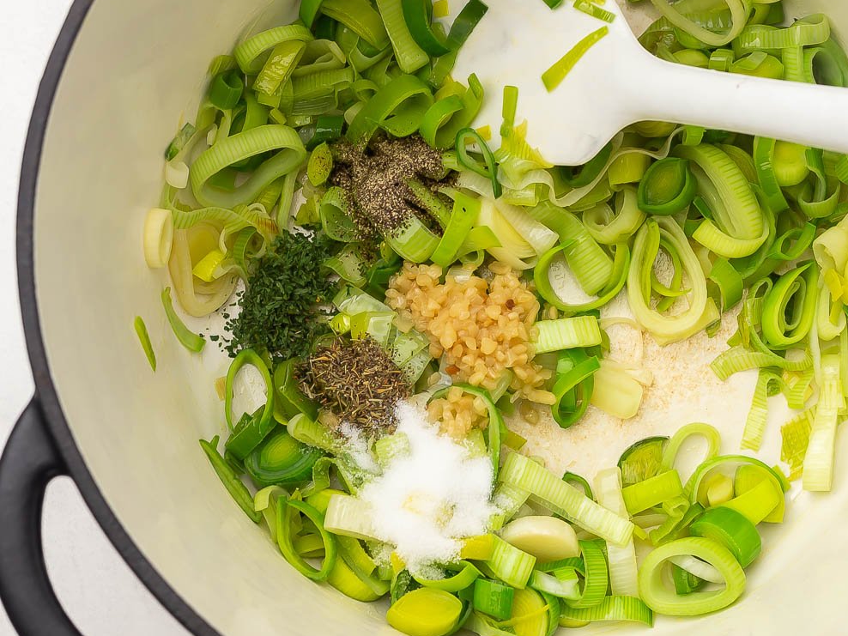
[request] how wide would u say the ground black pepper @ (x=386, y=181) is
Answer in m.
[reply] 0.028
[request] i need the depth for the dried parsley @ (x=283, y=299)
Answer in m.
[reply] 0.383
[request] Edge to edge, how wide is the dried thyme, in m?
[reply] 0.027
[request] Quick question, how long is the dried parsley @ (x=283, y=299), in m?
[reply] 0.035
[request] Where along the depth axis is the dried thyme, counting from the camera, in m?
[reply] 0.378
